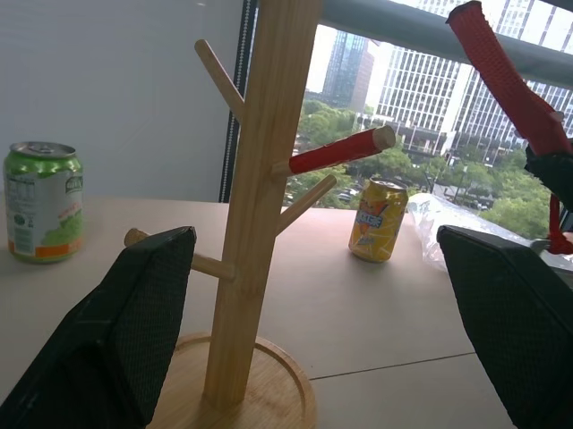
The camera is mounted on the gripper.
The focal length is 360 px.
quick q: the surface at 318,297 under 85cm from the cam?
1: No 2: Yes
2
quick q: the surface at 535,322 under 9.7cm from the cam?
1: Yes 2: No
1
quick q: the surface at 22,218 under 20cm from the cam?
1: No 2: Yes
1
quick q: the surface at 47,196 under 15cm from the cam?
1: No 2: Yes
1
quick q: the surface at 57,181 under 72cm from the cam?
1: Yes 2: No
1
quick q: the surface at 432,213 under 200cm from the cam?
1: Yes 2: No
1
How much is the distance from the surface at 535,322 to the surface at 47,196?
1: 42.2cm 2: 83.1cm
1
What's the depth to the surface at 429,367?
1: 49.3cm 2: 32.4cm
2
